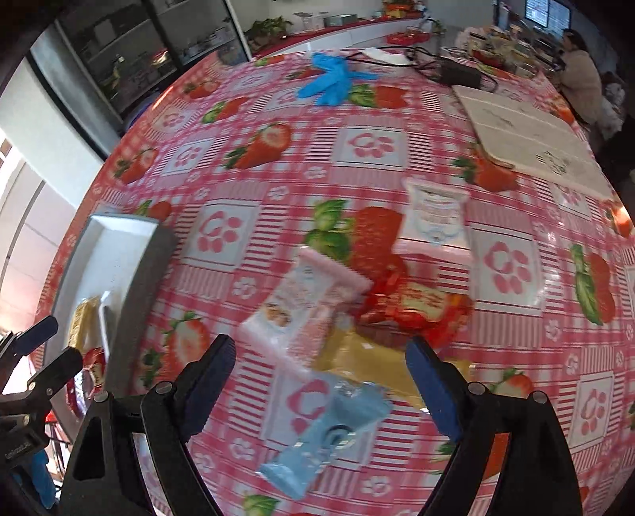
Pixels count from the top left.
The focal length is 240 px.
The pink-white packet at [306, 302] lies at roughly 150 mm from the camera.
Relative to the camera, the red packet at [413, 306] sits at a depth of 127 mm.
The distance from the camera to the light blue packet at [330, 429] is 123 mm.
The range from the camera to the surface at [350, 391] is 135 mm.
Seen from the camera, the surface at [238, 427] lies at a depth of 141 mm.
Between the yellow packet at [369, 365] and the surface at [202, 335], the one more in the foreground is the yellow packet at [369, 365].
